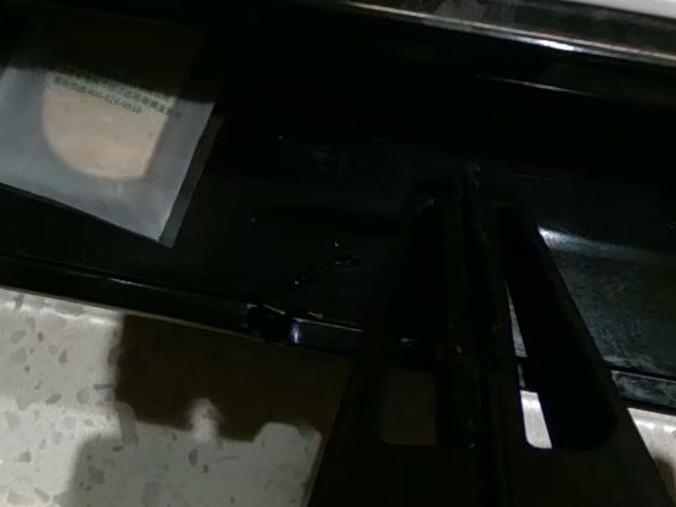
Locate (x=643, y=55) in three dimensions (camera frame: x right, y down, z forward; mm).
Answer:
(36, -23, 90)

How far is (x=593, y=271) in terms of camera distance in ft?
0.46

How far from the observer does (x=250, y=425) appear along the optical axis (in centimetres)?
15.2

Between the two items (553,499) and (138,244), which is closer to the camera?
(553,499)

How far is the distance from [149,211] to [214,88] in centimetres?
2.5

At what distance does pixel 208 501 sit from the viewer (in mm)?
150

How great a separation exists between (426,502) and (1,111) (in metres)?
0.11

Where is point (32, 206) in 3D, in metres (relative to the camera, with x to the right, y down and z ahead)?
(-0.057, -0.009, 0.152)

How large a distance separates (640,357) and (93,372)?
0.10 meters

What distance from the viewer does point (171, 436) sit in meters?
0.15

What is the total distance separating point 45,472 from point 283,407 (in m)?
0.05

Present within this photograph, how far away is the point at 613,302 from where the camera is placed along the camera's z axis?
0.455 feet

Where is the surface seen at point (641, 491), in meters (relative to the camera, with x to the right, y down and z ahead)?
(0.029, 0.023, 0.074)

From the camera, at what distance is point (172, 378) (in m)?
0.15

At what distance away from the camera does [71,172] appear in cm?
14.4

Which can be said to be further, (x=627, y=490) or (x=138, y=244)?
(x=138, y=244)

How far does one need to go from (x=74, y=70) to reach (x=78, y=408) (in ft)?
0.21

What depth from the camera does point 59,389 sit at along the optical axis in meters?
0.16

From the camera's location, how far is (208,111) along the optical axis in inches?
5.65
